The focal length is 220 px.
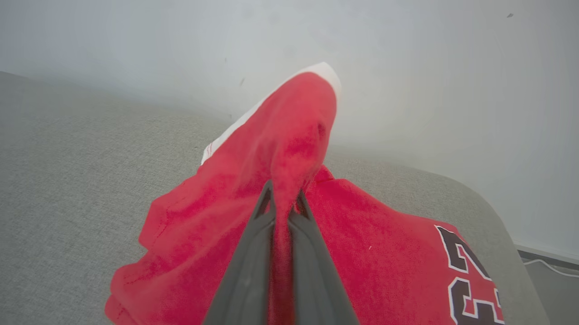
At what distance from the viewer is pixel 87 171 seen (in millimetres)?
181

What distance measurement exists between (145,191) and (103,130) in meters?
0.090

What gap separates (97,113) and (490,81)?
1.664ft

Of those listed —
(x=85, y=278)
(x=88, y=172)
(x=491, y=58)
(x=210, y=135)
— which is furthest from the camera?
(x=491, y=58)

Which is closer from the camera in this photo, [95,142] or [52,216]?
[52,216]

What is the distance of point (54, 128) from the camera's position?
0.202 meters

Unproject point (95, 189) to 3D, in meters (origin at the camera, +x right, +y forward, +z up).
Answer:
(-0.153, 0.173, -0.006)

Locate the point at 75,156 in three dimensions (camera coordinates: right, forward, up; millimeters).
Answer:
(-185, 188, 22)

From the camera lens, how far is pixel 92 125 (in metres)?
0.211

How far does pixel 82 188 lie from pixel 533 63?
0.532 metres

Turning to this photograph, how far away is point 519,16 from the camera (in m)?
0.249

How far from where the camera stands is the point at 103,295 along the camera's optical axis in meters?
0.136

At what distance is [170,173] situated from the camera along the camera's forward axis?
0.634 ft

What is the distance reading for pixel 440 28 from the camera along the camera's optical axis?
0.937 ft

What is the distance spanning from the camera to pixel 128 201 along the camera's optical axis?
0.171 meters

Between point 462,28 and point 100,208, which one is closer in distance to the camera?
point 100,208

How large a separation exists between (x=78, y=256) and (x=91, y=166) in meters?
0.079

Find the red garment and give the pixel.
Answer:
(385, 253)
